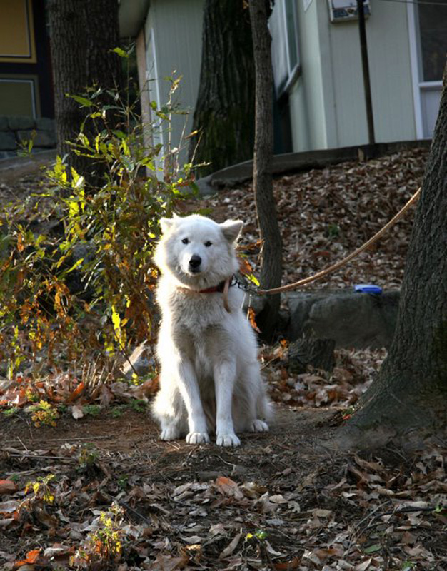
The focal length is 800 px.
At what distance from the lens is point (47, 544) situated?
3.95m

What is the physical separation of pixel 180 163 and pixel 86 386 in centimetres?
1036

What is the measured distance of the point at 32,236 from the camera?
6375mm

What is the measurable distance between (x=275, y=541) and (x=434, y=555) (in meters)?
0.78

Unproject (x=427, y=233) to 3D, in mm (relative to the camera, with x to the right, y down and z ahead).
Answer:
(1225, -311, 4824)

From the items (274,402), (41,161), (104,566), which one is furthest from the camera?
(41,161)

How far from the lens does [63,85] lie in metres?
9.59

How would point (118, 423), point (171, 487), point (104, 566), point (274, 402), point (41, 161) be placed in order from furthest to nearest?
point (41, 161), point (274, 402), point (118, 423), point (171, 487), point (104, 566)

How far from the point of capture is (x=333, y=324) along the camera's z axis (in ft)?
31.8

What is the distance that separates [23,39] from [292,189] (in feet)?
55.3

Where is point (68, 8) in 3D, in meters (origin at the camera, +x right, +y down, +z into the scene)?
(-1.86, -3.34, 9.66)

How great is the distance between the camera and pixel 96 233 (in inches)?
260

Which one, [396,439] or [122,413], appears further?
[122,413]

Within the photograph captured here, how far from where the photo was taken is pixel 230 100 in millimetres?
14352

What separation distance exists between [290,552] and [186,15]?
51.1ft

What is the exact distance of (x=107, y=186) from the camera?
6.39 metres

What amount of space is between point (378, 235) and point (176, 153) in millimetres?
2202

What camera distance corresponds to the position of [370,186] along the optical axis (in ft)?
41.1

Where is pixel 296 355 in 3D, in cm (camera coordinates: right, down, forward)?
(77, 74, 839)

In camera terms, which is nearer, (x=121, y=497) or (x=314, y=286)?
(x=121, y=497)

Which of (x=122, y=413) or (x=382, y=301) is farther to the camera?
(x=382, y=301)

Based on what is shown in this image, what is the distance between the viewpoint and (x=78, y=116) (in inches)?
372

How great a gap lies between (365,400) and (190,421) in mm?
1196
